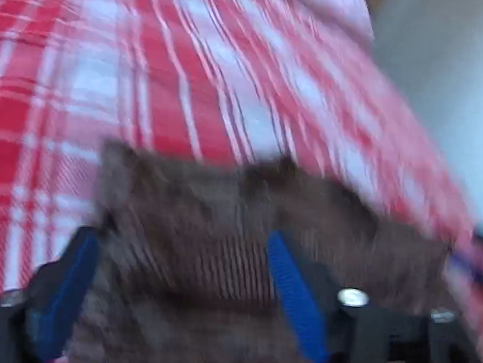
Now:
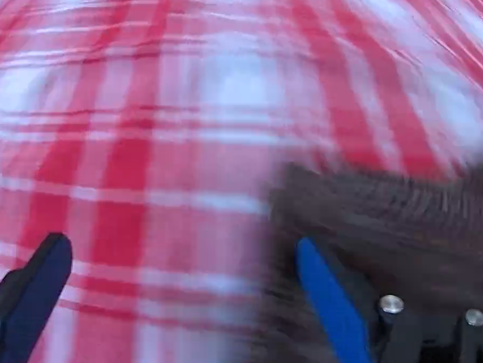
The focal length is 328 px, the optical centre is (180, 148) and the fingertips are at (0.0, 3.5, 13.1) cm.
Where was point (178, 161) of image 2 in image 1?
[45, 120]
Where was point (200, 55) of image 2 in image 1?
[71, 54]
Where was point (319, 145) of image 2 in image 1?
[141, 130]
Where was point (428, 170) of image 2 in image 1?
[222, 158]
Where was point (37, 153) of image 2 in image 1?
out of view
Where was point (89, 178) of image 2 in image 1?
out of view
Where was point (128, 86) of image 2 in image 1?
[12, 62]
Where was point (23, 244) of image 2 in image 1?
out of view
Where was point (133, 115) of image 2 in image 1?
[14, 83]
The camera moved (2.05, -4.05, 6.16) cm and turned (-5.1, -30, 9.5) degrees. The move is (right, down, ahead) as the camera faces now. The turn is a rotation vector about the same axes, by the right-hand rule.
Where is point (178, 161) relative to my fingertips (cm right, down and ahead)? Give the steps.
Match in image 1: (45, 120)
Lens distortion: small
Without the rotation = (45, 120) rotated by (5.1, 30, -9.5) degrees = (218, 100)
Shift in y = 100 - 161 = -61 px
Pixels from centre = 100 - 148 = -48 px
Depth = (focal length * move down - pixels from centre * move ahead) / shift = (328 * (-4.05) - (-48) * 6.16) / (-61) = (-1328.4 - (-295.68)) / (-61) = -1032.72 / (-61) = 16.9 cm
Right of the camera = (x - centre x) * depth / focal length = (178 - 180) * 16.9 / 328 = -0.1 cm
Down from the camera = (y - centre y) * depth / focal length = (161 - 148) * 16.9 / 328 = 0.7 cm
From the fingertips = (right, down, depth) - fingertips = (-0.1, 0.7, 16.9) - (0.0, 3.5, 13.1) = (-0.1, -2.8, 3.8) cm
Would the fingertips close on that exact spot? no
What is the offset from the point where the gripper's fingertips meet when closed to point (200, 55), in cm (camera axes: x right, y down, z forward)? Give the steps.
Match in image 1: (71, 54)
Lens distortion: too large to triangulate
Estimated depth ~ 22.2 cm
Right of the camera ~ 1.4 cm
Down from the camera ~ -6.5 cm
From the fingertips = (right, down, depth) - fingertips = (1.4, -6.5, 22.2) - (0.0, 3.5, 13.1) = (1.4, -10.0, 9.1) cm
Would the fingertips close on that exact spot? no
